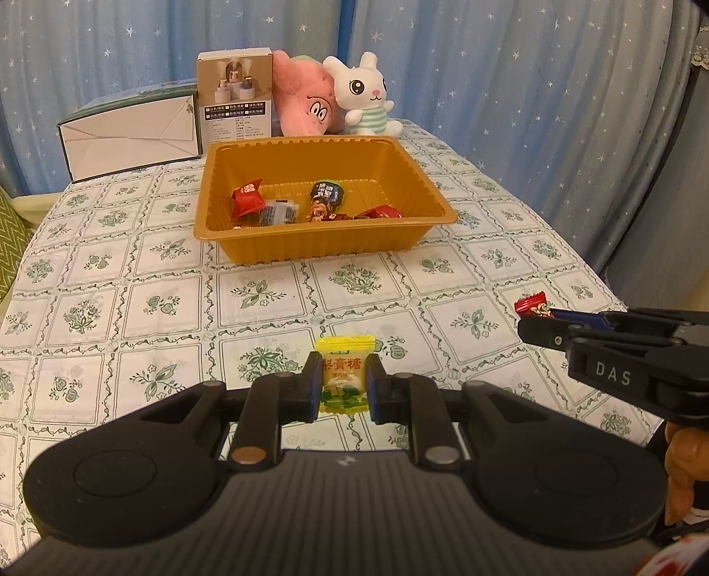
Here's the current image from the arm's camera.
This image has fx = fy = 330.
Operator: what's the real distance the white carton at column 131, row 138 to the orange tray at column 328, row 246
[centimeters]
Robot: 41.8 cm
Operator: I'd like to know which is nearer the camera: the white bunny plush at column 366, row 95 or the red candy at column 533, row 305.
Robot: The red candy
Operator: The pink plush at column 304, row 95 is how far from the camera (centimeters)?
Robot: 53.1 cm
